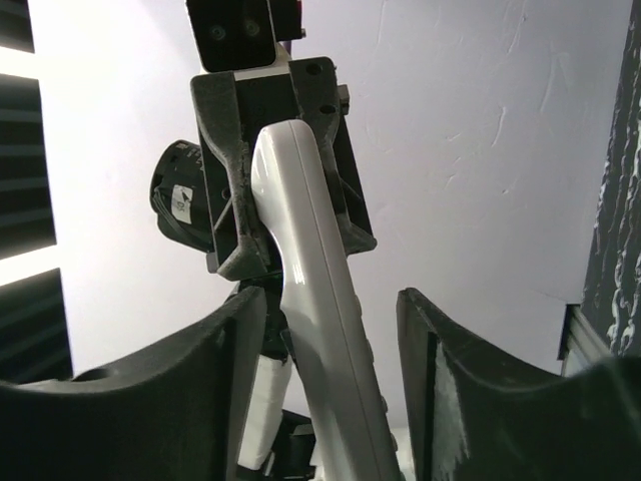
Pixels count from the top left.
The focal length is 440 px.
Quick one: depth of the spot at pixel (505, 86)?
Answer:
60.3 centimeters
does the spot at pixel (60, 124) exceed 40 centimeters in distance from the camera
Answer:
yes
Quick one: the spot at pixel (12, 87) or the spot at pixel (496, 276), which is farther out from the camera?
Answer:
the spot at pixel (12, 87)
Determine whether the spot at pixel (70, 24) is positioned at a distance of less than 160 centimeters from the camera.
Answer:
yes
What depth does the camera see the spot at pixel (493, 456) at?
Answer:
5.6 centimeters
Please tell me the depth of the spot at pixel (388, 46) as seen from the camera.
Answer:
63.7 centimeters
